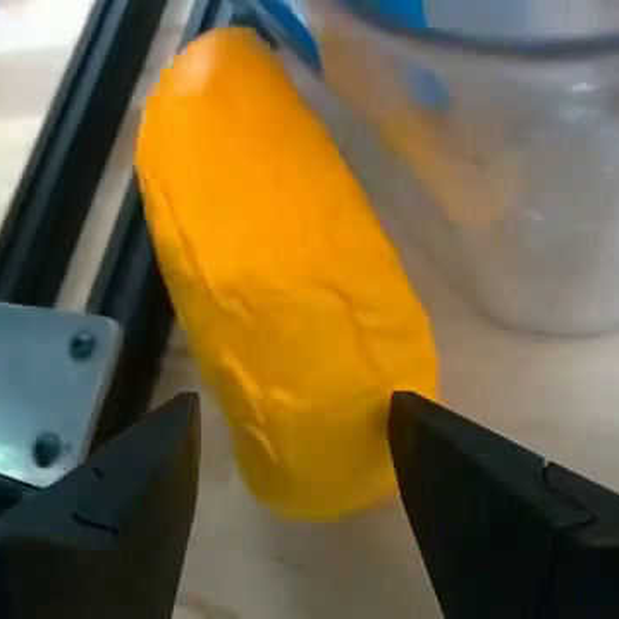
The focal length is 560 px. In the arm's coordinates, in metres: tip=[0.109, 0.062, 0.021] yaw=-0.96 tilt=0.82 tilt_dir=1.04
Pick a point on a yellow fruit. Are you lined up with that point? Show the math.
Yellow fruit: at (301, 317)
Going straight down, the gripper lands at: (306, 415)
Gap right in the picture: about 0.002 m
Gap up in the picture: about 0.019 m
Picture right, in the arm's axes = (cos(yaw), sin(yaw)) = (cos(-0.96), sin(-0.96)) = (0.574, -0.819)
Picture up, in the arm's axes = (-sin(yaw), cos(yaw)) = (0.819, 0.574)
Move = gap right * picture right + gap up * picture up = 0.002 * (0.574, -0.819) + 0.019 * (0.819, 0.574) = (0.017, 0.009) m
New position = tip + move = (0.109, 0.062) + (0.017, 0.009) = (0.126, 0.071) m
Distance to move = sqrt(0.017^2 + 0.009^2) = 0.019 m
Lined up (within 0.02 m)? 0.019 < 0.02, so yes
